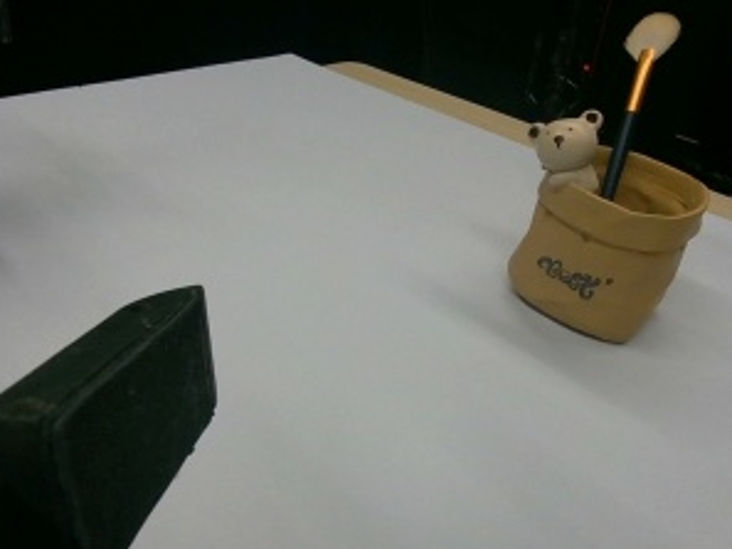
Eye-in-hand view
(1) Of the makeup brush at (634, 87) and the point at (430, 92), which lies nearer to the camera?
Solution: It looks like the makeup brush at (634, 87) is nearer.
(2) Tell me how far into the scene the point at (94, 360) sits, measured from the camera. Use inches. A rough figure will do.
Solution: 3 inches, roughly.
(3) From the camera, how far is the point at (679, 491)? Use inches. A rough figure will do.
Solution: Maybe 8 inches.
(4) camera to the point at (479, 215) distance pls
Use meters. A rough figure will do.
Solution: It's about 0.37 meters away.
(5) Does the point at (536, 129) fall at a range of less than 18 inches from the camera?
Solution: Yep
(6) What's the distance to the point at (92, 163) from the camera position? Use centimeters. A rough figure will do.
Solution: About 42 centimeters from the camera.
